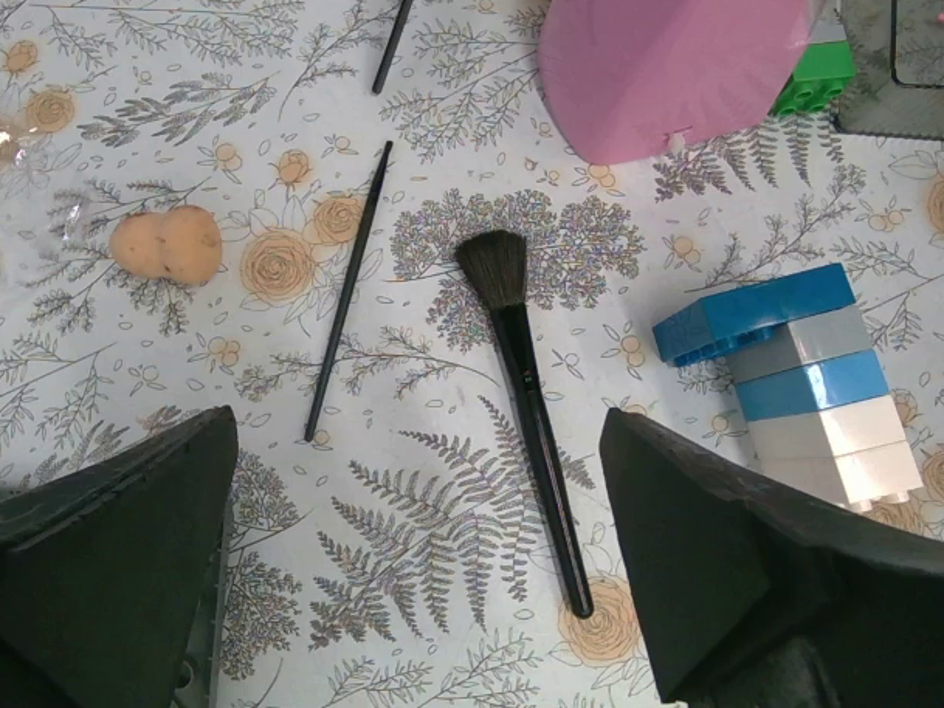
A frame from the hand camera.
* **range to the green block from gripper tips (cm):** 32
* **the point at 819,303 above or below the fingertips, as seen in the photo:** above
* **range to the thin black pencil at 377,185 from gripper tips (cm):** 23
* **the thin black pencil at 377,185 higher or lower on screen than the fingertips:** higher
